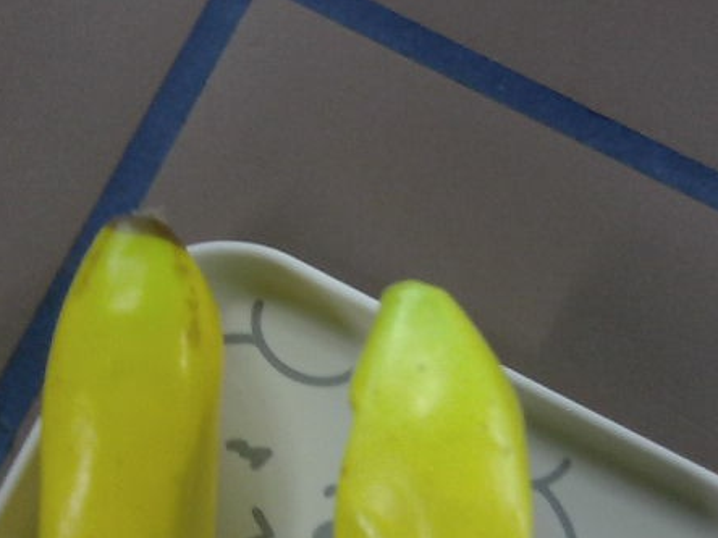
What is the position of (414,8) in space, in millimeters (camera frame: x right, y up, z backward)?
(15, 69, -204)

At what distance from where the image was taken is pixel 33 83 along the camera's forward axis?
0.197 m

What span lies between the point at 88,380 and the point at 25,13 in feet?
0.357

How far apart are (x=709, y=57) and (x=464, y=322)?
0.398 ft

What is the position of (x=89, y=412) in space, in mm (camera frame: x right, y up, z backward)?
(-51, -27, -144)

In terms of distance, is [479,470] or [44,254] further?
[44,254]

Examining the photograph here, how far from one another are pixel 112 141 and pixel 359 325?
0.078 m

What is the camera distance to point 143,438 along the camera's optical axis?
0.143 metres

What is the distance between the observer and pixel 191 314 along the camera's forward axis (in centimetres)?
15.0

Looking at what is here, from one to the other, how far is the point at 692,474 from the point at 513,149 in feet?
0.303

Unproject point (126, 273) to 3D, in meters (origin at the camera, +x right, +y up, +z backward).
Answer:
(-0.046, -0.001, -0.150)

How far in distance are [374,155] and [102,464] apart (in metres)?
0.100

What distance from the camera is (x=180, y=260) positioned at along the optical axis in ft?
0.508

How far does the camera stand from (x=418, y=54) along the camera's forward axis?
0.201 meters

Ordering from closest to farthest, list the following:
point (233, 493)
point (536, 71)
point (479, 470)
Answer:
point (479, 470), point (233, 493), point (536, 71)

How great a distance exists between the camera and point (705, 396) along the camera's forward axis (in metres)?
0.185

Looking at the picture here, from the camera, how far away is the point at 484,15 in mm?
204

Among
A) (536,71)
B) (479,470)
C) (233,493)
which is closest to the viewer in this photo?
(479,470)

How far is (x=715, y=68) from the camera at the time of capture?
0.203 metres

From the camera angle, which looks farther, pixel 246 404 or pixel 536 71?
pixel 536 71

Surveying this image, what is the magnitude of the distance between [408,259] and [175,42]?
8.3 cm

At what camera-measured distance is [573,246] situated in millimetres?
192
